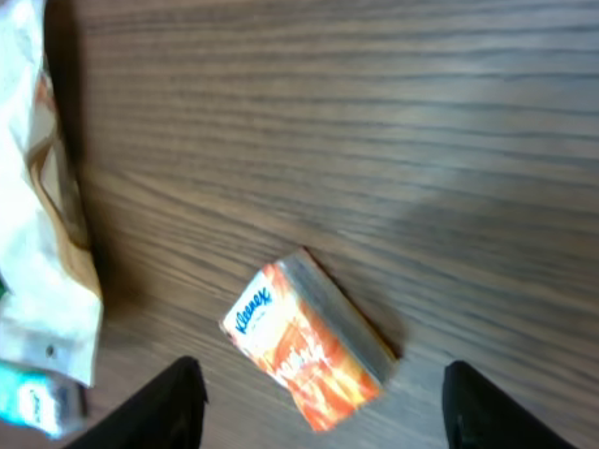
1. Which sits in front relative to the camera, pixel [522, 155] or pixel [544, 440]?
pixel [544, 440]
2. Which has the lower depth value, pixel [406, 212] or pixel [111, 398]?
pixel [406, 212]
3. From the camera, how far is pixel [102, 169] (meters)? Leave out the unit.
0.260
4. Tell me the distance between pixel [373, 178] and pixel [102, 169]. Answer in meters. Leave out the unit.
0.167
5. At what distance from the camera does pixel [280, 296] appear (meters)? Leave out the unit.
0.186
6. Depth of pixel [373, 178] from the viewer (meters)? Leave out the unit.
0.185
